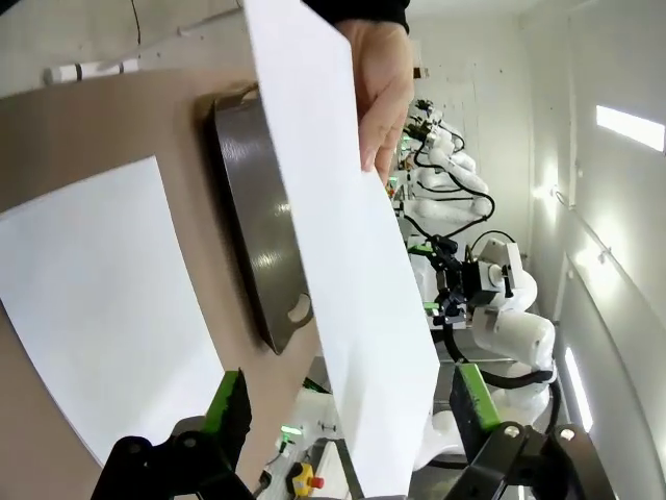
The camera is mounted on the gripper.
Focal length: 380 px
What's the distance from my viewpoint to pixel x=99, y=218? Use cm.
28.1cm.

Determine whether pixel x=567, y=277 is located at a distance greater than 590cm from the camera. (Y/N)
N.

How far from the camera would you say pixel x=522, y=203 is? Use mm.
4656mm.

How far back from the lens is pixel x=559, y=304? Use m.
3.801m.

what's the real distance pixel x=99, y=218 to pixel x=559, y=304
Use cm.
457.6cm.

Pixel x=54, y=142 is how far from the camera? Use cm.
22.9cm.

